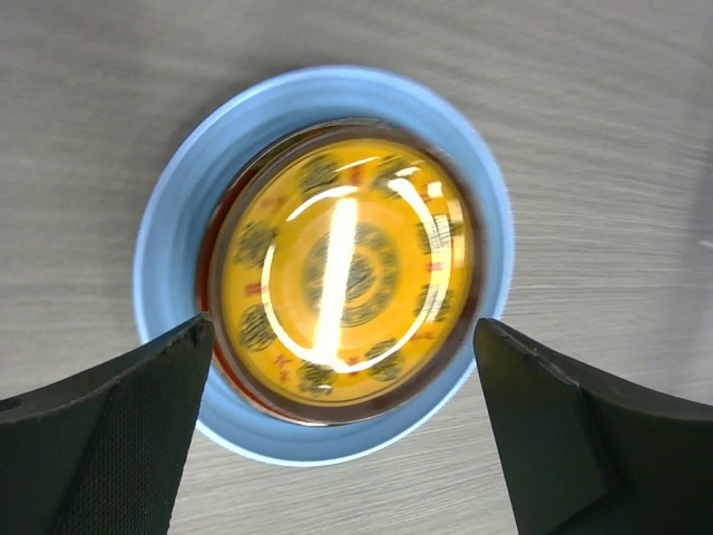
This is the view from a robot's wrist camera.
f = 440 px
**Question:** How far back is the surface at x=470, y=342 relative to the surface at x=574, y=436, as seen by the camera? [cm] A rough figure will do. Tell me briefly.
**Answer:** About 18 centimetres further away.

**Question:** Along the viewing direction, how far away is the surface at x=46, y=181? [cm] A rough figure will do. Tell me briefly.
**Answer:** Approximately 17 centimetres.

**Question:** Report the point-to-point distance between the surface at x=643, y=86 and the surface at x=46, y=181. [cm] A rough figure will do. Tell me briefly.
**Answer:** 37 centimetres or so.

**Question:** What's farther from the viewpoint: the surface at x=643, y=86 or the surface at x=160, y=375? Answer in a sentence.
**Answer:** The surface at x=643, y=86 is farther.

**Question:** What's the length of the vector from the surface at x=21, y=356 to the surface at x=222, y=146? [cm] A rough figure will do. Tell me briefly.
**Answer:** Somewhere around 12 centimetres.

